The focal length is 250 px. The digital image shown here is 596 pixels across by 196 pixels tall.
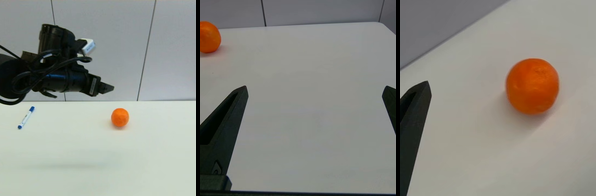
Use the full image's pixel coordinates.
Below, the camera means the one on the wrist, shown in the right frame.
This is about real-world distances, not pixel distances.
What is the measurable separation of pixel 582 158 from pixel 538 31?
23.7 cm

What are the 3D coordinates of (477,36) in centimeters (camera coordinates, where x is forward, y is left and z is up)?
(45.6, 3.7, 11.2)

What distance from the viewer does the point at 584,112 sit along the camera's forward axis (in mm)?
379

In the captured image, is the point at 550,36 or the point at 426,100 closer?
the point at 426,100

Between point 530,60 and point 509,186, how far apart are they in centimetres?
17.0

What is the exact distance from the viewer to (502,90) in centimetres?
40.2

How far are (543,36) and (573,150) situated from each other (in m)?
0.212

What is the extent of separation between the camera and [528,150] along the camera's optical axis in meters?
0.356

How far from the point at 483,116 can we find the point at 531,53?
142 mm

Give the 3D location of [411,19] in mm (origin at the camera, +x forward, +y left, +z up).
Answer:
(375, 127, 115)

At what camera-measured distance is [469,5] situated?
43.2cm

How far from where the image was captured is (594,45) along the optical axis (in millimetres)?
436

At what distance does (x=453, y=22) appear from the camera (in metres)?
0.437

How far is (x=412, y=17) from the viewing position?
1.222 ft

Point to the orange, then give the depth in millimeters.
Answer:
(532, 86), 317 millimeters

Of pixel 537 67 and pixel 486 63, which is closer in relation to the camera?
pixel 537 67

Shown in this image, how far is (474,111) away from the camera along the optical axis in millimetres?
386

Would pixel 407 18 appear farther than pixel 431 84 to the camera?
No
